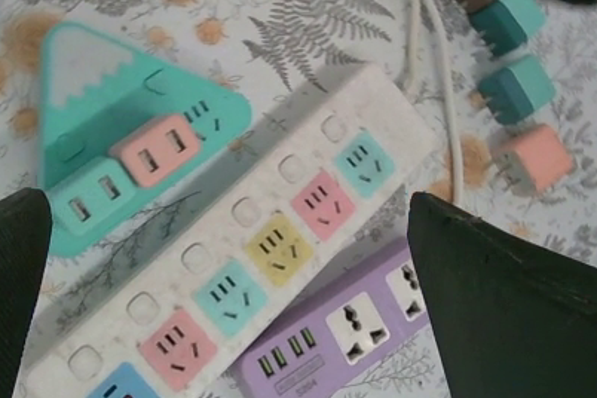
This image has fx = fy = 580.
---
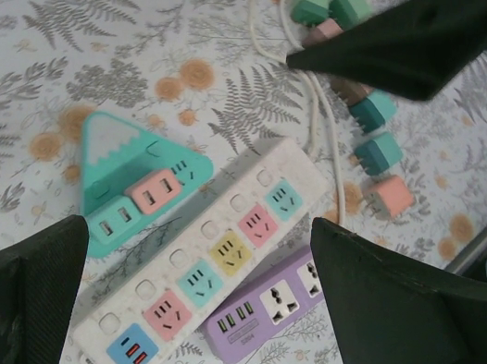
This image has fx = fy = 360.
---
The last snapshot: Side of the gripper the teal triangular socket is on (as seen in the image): left
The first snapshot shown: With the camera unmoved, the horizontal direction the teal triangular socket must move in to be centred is right.
